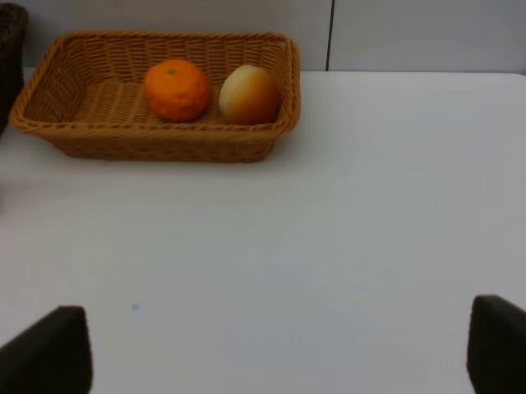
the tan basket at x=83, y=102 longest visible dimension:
0.30 metres
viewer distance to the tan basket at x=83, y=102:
0.63 metres
